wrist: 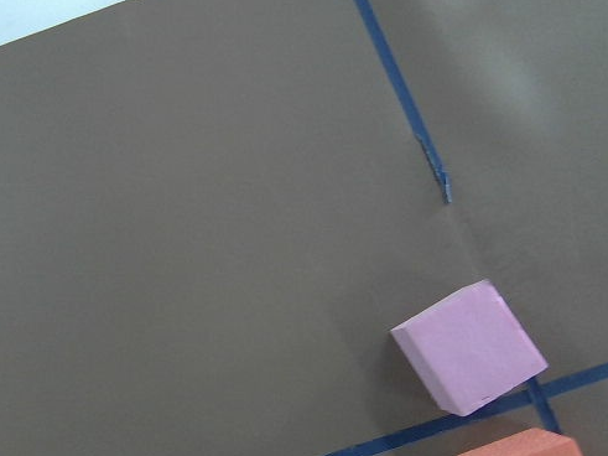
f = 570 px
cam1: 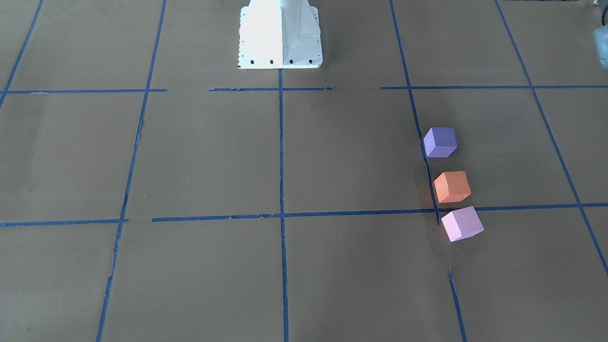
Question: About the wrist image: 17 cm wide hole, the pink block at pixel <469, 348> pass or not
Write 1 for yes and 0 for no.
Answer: 1

